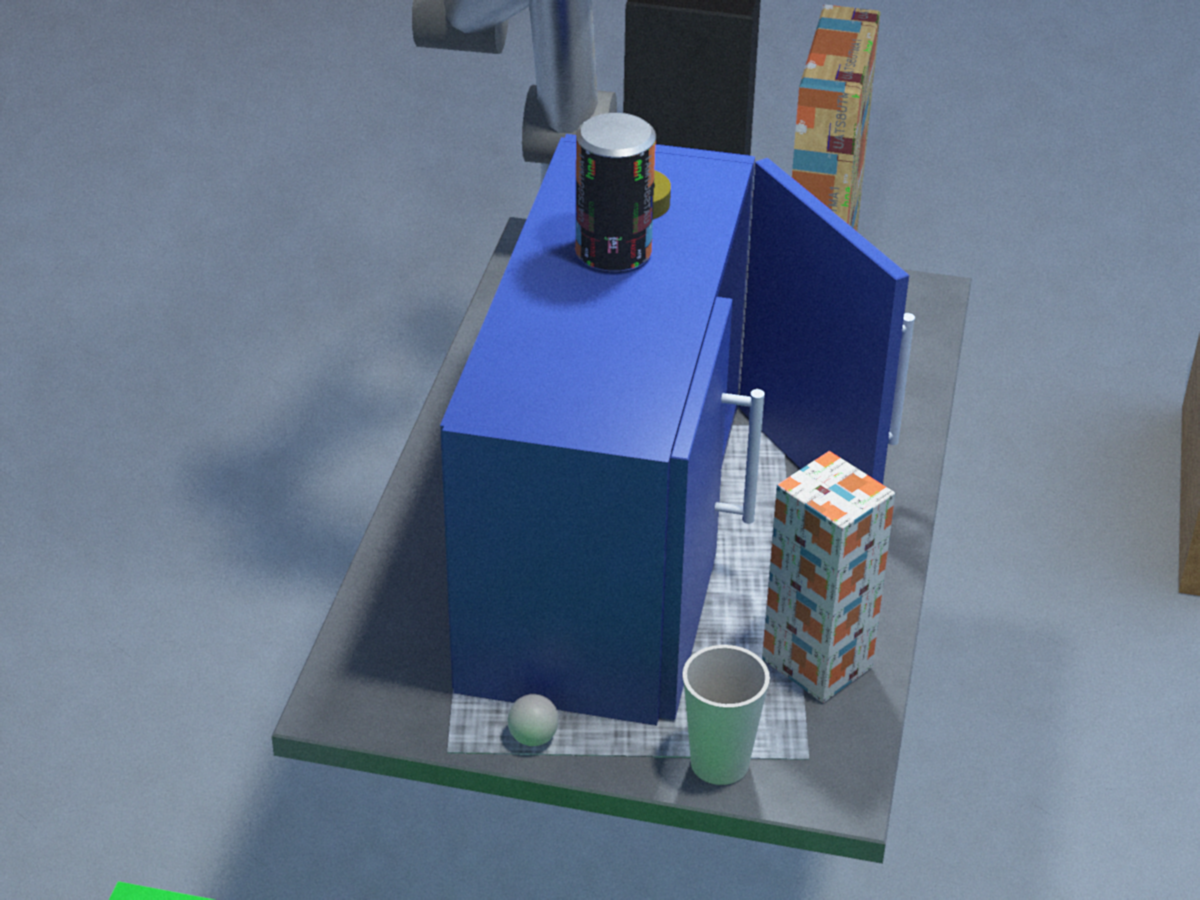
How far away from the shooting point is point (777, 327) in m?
2.039

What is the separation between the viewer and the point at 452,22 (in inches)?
85.95

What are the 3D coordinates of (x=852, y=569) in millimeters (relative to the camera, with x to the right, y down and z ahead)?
(207, 98, 1769)

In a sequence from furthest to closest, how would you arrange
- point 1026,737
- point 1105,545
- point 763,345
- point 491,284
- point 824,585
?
point 1105,545 > point 1026,737 > point 491,284 > point 763,345 > point 824,585

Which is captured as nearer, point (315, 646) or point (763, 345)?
point (315, 646)

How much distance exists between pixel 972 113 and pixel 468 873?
2091mm

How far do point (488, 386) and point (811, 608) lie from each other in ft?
1.098

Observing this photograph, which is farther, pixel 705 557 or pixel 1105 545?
pixel 1105 545

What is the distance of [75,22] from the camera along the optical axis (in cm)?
444.5

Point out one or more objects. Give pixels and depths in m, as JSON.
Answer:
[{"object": "ball", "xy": [533, 720], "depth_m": 1.782}, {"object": "box", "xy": [826, 575], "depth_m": 1.766}]

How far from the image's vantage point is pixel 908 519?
204.0 centimetres

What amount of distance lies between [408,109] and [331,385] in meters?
0.877

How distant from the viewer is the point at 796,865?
108.71 inches

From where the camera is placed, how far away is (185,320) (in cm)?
365.2

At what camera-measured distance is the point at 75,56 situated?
433.7 cm

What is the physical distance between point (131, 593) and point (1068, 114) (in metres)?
2.109

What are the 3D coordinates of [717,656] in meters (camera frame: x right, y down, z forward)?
(0.096, 0.169, 1.761)

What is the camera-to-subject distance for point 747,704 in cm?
170.9
